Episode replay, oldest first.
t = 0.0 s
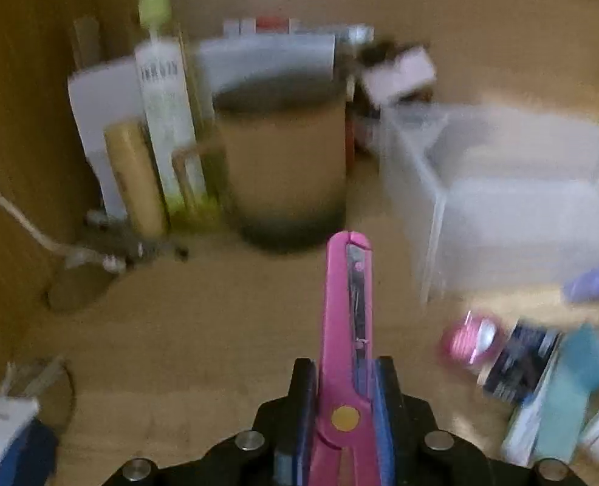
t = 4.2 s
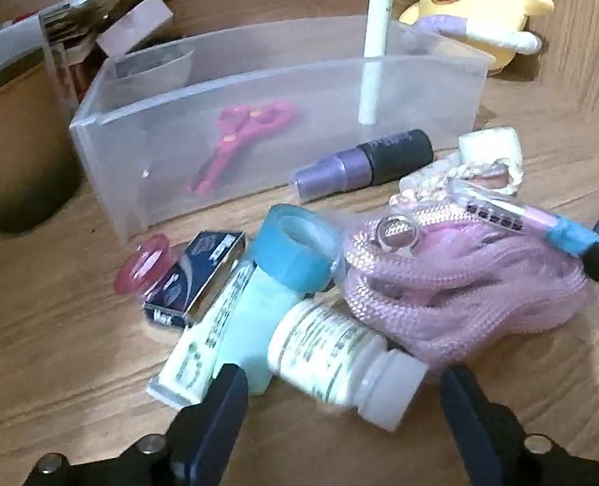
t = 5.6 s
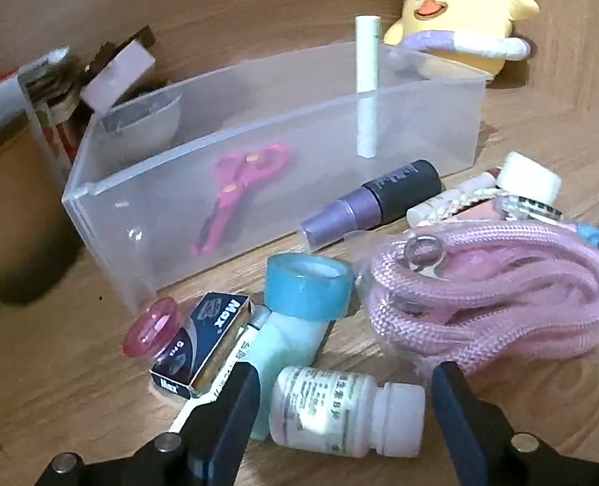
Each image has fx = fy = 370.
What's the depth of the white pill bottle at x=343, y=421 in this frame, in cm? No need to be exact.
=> 10 centimetres
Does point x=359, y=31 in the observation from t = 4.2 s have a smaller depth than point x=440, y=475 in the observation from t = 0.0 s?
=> no
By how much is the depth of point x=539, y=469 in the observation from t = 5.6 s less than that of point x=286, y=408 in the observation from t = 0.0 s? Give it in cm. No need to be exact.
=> 3 centimetres
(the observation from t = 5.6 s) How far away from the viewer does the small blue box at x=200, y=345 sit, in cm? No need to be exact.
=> 14 centimetres
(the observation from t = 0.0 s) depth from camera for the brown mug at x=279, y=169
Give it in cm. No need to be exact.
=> 23 centimetres
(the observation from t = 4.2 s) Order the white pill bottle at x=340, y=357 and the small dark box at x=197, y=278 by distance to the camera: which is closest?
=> the white pill bottle
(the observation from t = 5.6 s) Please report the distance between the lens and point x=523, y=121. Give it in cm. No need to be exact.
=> 31 centimetres
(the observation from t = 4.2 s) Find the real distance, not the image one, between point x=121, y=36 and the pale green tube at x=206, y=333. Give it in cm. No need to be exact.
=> 30 centimetres
